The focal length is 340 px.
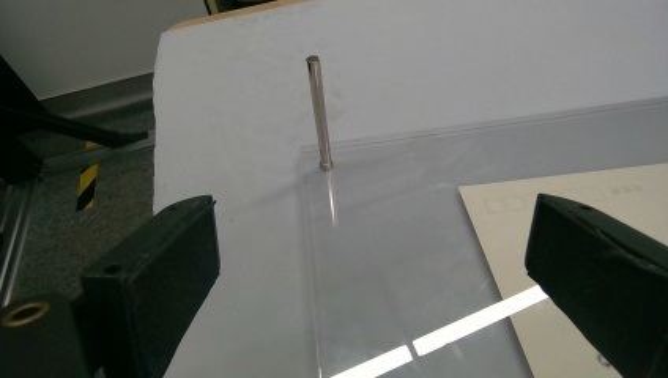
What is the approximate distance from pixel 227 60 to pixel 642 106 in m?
0.30

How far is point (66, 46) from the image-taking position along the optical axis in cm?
113.5

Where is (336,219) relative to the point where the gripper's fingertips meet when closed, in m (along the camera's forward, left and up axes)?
(0.066, 0.009, -0.008)

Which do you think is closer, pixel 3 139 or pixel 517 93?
pixel 517 93

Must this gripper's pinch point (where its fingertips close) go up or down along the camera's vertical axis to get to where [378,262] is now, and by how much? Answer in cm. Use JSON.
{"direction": "down", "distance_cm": 2.7}

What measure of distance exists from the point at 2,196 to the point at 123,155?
0.37 meters

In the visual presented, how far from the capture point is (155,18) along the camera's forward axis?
1170 mm

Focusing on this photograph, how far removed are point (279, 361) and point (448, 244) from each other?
0.09 meters

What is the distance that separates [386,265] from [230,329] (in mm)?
75

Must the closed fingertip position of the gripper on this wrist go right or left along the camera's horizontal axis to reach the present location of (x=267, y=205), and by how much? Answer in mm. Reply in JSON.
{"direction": "left", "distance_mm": 47}

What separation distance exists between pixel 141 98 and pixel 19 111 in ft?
1.35

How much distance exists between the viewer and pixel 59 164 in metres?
1.16

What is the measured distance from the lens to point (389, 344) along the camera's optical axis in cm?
14.0

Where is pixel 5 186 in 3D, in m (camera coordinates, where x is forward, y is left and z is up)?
(1.108, 1.073, 0.009)

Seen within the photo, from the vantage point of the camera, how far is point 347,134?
0.22 metres

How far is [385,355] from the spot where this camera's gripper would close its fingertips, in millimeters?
65

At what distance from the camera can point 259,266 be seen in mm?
166

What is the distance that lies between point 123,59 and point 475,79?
4.511 ft

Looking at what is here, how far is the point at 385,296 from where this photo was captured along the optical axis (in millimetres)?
152

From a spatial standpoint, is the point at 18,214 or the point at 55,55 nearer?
the point at 18,214

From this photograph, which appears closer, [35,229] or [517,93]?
[517,93]

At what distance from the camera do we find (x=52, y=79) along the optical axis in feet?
3.94

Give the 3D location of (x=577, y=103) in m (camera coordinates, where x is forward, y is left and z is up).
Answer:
(0.223, -0.160, 0.057)

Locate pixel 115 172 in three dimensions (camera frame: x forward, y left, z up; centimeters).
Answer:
(111.8, 71.9, 5.5)

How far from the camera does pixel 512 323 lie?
14.1 centimetres

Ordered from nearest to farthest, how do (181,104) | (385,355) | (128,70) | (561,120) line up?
1. (385,355)
2. (561,120)
3. (181,104)
4. (128,70)

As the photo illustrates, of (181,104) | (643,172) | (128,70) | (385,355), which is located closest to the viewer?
(385,355)
